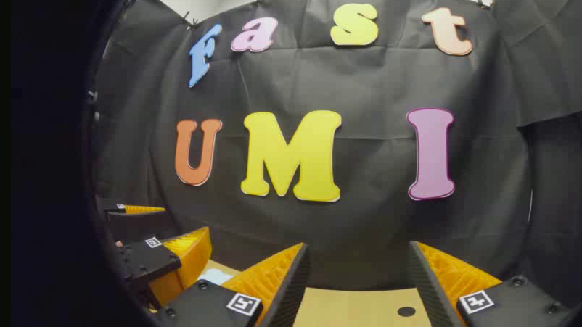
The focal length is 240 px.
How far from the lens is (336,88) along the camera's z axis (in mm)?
772

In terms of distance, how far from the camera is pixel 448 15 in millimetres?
645

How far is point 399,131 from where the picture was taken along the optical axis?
0.694 m

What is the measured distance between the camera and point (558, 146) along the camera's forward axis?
43.0 centimetres

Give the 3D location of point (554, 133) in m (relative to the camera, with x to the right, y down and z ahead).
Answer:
(0.913, -0.130, 0.443)

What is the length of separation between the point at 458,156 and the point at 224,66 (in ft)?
3.404

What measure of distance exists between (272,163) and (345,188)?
26.8 cm

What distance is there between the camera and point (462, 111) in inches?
24.72

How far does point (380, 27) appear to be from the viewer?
2.389 ft

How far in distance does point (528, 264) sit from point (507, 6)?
1.327 m

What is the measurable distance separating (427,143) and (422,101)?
16.5cm

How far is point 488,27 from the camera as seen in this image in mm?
590

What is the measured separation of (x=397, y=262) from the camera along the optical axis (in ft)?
2.255

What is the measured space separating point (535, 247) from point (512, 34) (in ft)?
3.452

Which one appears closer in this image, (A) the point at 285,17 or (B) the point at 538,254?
(B) the point at 538,254

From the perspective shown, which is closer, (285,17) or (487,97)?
(487,97)

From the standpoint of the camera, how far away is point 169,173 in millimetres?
1076

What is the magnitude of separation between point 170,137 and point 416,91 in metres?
1.115

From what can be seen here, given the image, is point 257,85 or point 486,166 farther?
point 257,85

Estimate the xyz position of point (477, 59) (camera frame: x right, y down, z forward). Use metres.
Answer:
(0.662, -0.460, 0.605)

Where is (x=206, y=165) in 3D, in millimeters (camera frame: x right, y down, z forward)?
(-362, 10, 967)
